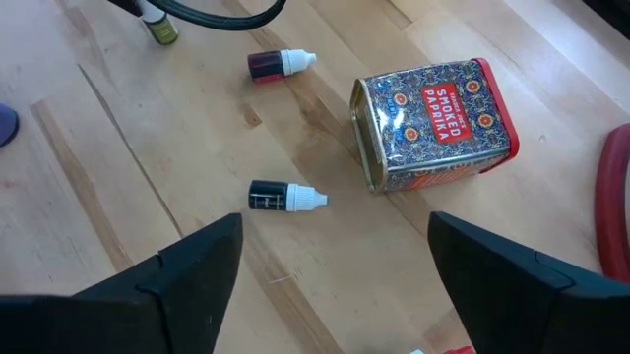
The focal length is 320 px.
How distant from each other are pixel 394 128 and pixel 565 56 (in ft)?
0.581

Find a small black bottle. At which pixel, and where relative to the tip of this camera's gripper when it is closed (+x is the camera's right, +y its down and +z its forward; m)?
(283, 197), offset (-0.028, -0.006, 0.088)

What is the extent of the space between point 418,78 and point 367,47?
0.073 metres

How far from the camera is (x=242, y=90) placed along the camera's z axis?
236mm

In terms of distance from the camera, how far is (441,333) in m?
0.191

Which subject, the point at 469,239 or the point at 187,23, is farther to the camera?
the point at 187,23

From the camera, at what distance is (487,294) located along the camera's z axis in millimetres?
79

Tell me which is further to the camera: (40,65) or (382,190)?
(40,65)

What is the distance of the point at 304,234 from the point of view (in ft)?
0.681

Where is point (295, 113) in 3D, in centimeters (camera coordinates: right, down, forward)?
(-1.2, -4.6, 23.1)

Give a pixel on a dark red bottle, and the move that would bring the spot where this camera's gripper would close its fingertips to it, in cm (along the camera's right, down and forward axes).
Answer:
(279,65), offset (-3.4, -9.8, 11.6)

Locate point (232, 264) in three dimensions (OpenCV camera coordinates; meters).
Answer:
(-0.023, 0.025, 0.094)

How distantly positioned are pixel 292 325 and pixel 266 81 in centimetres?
16.8

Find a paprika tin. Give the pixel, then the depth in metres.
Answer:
(432, 124), 0.182 metres

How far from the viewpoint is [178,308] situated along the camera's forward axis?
63mm

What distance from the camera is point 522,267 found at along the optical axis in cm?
6.9

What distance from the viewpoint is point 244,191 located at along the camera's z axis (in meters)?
0.215

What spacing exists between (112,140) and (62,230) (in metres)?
0.068

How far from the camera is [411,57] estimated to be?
0.802ft

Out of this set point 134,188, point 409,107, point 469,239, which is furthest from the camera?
point 134,188
